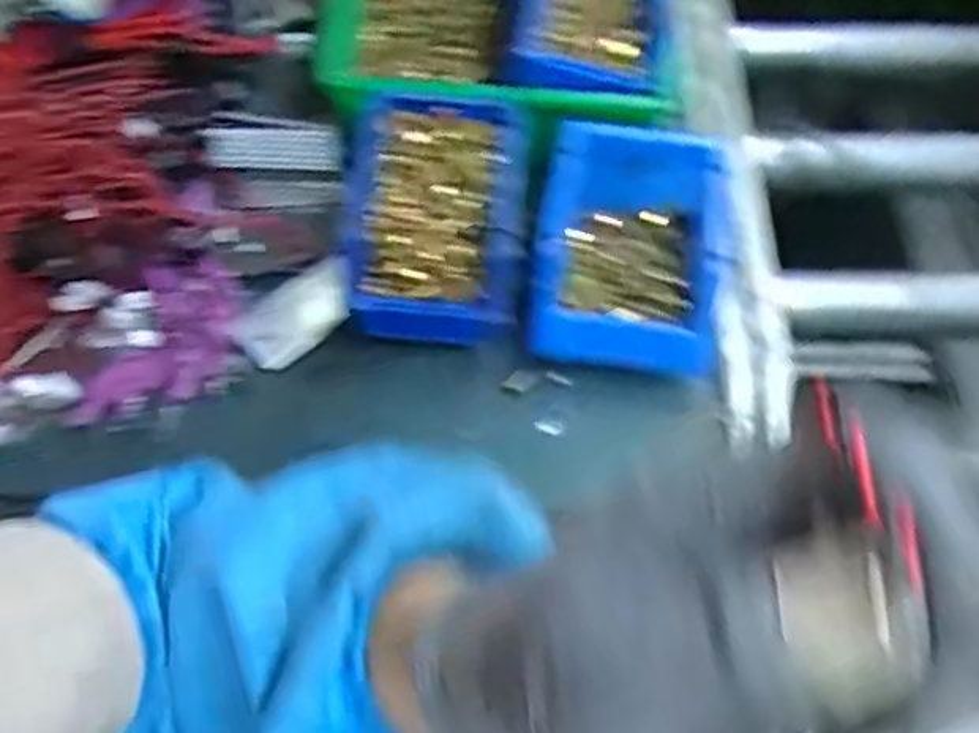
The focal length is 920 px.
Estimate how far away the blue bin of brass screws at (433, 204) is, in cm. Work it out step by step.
Endpoints: (433, 96), (433, 342)
True span ≈ 16.2 cm
Span in pixels = 342 - 96 = 246 px
Depth = focal length · true span / span in pixels = 920 · 16.2 / 246 = 60.6 cm
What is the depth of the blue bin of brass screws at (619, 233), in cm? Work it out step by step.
Endpoints: (630, 126), (630, 370)
True span ≈ 15.8 cm
Span in pixels = 370 - 126 = 244 px
Depth = focal length · true span / span in pixels = 920 · 15.8 / 244 = 59.6 cm
